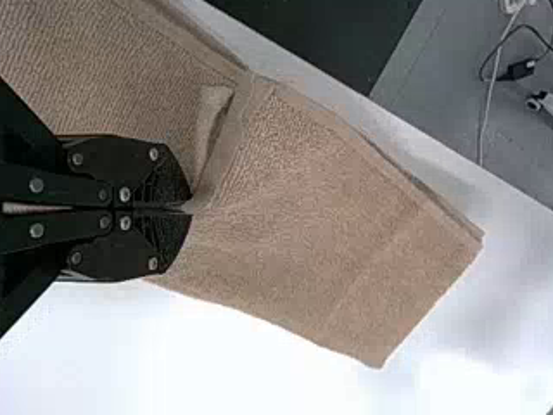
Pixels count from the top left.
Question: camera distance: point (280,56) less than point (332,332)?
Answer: Yes.

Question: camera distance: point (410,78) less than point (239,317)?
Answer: No.

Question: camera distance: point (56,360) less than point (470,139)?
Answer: Yes.

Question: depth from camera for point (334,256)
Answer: 0.314 m.

